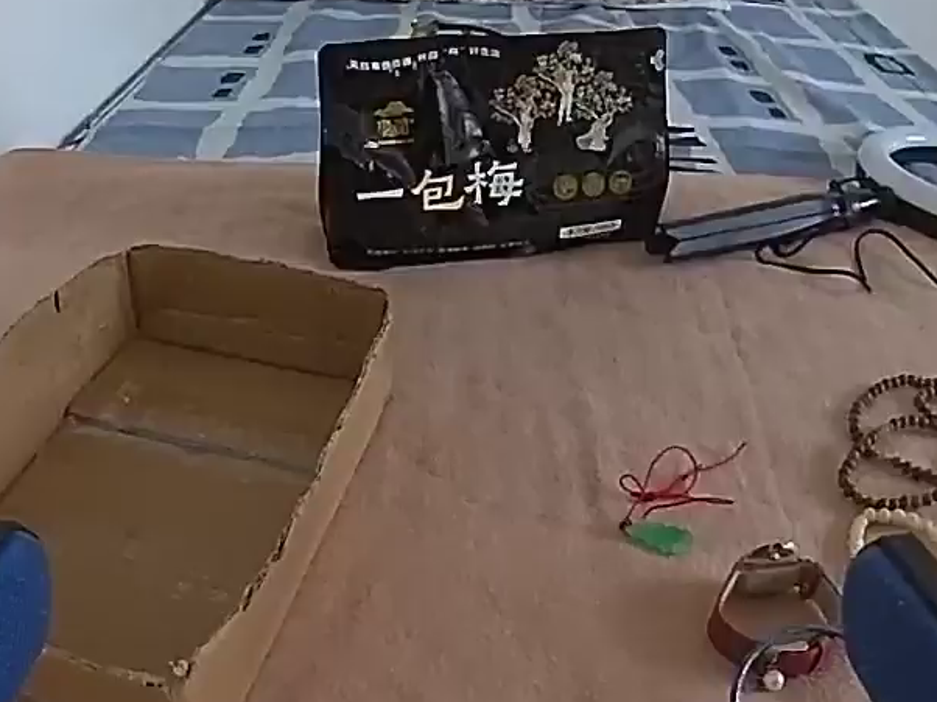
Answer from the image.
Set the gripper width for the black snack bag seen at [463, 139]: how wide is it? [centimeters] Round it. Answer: ~15 centimeters
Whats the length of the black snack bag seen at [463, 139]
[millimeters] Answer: ~235 millimeters
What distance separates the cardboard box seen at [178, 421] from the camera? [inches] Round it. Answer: ~19 inches
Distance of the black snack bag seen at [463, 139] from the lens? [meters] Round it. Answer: ~0.62 meters
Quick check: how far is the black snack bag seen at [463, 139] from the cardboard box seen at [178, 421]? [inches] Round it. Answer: ~10 inches
